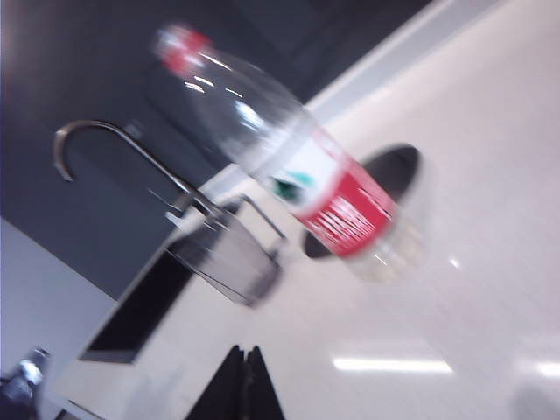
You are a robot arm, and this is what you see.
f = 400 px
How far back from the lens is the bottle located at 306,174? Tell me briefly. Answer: 26.1 cm.
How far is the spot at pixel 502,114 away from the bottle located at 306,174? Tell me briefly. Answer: Approximately 21.2 cm.
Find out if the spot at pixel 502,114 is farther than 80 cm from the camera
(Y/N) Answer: N
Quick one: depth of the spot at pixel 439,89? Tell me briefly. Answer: Close to 50.5 cm.
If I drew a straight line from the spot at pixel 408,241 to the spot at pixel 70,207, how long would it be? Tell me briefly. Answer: Around 134.8 cm.
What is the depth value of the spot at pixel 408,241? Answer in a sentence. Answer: The camera is 30.5 cm from the spot at pixel 408,241.
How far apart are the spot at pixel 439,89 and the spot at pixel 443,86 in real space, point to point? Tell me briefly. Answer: Estimated: 0.6 cm.
